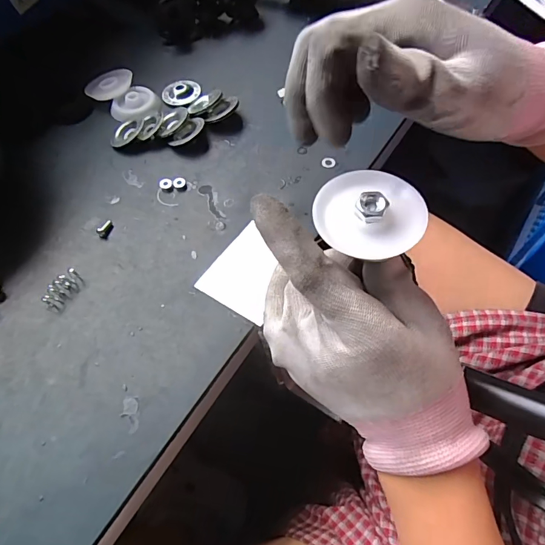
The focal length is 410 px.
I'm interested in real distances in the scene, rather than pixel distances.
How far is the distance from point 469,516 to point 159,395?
0.603 feet

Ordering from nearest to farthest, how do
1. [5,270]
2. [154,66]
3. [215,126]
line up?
1. [5,270]
2. [215,126]
3. [154,66]

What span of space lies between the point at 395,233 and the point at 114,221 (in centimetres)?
24.2

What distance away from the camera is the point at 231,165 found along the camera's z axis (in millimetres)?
366

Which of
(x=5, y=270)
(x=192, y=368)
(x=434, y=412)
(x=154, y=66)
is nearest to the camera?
(x=434, y=412)

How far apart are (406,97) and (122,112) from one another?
1.046 feet

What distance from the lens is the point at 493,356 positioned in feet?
1.151

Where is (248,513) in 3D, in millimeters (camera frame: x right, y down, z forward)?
(-36, 364, 622)

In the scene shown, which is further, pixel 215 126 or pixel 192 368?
pixel 215 126

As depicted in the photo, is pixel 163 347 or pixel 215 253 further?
pixel 215 253

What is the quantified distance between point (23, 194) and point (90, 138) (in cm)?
7.8

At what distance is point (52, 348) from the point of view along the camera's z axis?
0.928ft

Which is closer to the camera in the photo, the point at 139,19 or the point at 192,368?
the point at 192,368

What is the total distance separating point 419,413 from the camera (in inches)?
7.50

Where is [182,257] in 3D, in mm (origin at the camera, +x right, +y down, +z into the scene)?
(-70, -12, 319)

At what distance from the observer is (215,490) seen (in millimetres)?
641

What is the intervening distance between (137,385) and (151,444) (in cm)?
3.9

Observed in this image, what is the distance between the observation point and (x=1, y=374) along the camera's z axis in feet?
0.899

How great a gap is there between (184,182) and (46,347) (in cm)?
16.8

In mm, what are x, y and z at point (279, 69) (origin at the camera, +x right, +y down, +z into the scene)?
(7, -208, 421)

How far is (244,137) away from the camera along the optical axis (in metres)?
0.384

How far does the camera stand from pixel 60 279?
299 mm

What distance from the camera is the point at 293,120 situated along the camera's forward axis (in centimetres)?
20.9
